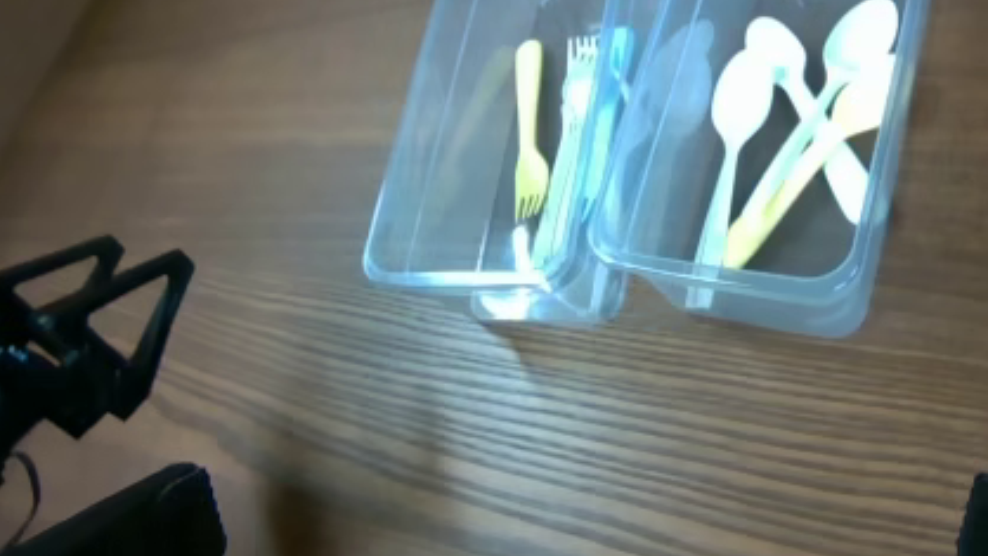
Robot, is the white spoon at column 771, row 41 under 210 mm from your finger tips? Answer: No
